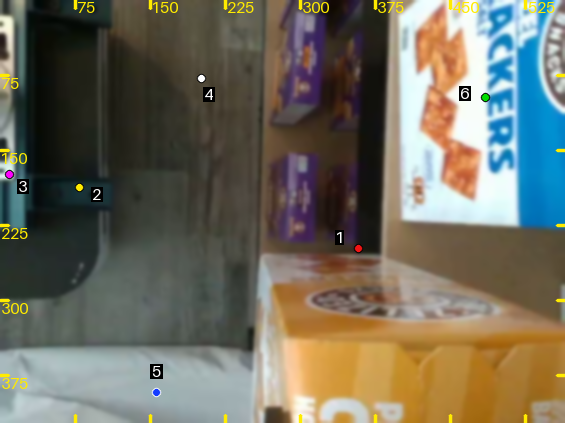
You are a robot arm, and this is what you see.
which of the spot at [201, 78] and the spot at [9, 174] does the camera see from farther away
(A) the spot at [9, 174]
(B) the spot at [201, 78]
(B)
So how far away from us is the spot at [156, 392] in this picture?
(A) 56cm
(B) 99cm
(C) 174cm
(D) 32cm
(B)
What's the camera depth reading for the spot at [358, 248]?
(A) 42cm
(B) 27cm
(A)
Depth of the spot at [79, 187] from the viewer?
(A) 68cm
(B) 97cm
(A)
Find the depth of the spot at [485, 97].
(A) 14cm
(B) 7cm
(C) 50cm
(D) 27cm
(D)
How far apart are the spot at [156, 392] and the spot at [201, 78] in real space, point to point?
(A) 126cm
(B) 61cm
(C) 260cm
(B)
